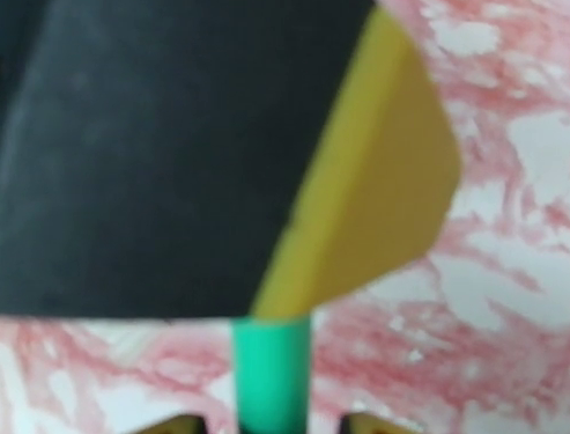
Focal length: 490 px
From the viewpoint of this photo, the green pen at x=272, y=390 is 8.4 cm away.
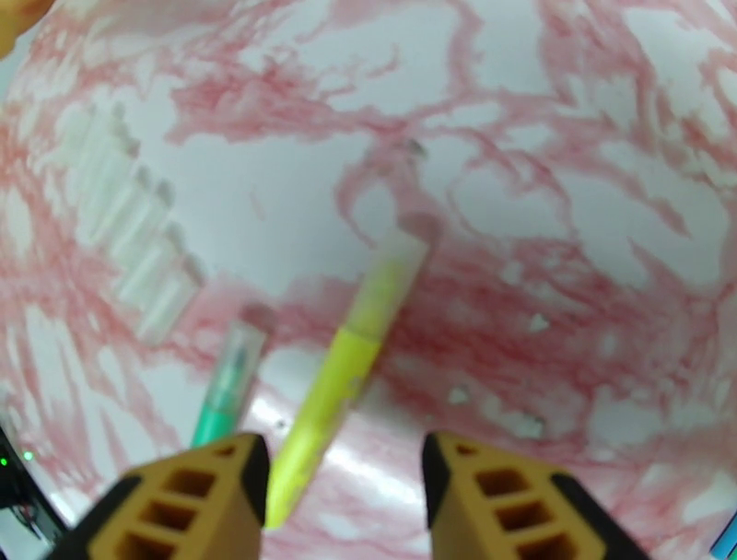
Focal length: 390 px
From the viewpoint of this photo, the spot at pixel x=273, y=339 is 14.2 cm away.
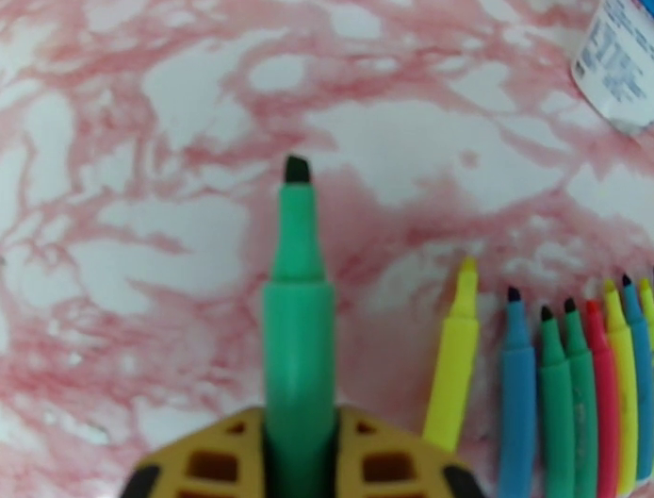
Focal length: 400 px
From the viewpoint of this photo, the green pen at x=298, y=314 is 7.3 cm away.
